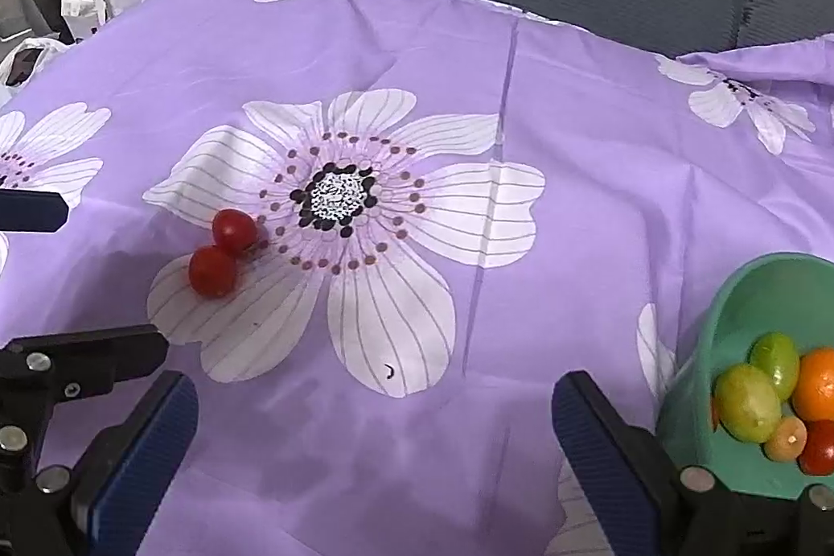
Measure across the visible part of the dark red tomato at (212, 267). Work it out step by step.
Actual size ≈ 2.9 cm
Edge pixels: (212, 245), (212, 298)
Apparent size = 298 - 245 = 53 px
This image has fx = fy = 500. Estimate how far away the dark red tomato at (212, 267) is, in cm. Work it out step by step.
Depth = focal length × actual size / apparent size = 500 × 2.9 / 53 = 27.4 cm
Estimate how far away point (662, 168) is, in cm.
32.4
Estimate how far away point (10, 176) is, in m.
0.329
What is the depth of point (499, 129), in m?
0.335
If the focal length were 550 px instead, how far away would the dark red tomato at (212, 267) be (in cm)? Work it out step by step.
Depth = focal length × actual size / apparent size = 550 × 2.9 / 53 = 30.1 cm
